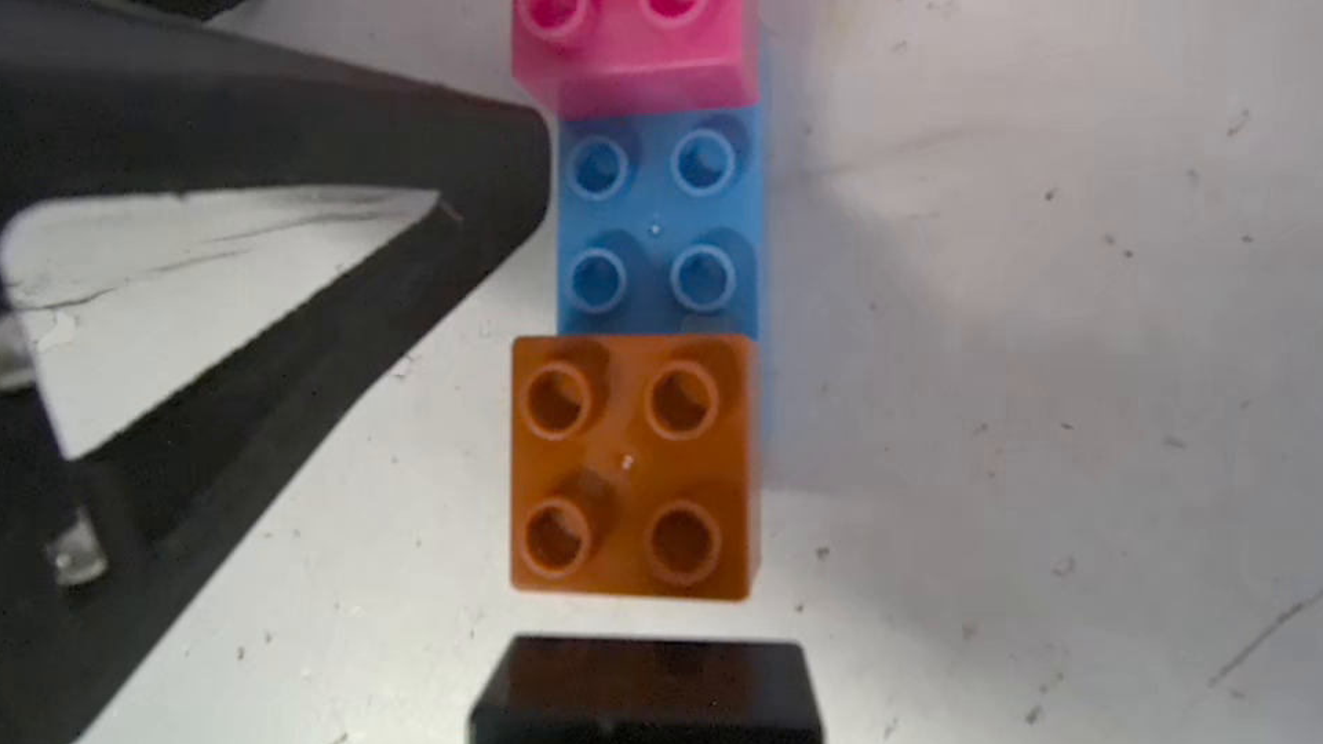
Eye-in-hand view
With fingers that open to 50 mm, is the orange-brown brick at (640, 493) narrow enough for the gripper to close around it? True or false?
True.
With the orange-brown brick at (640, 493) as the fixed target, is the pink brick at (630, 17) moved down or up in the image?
Down.
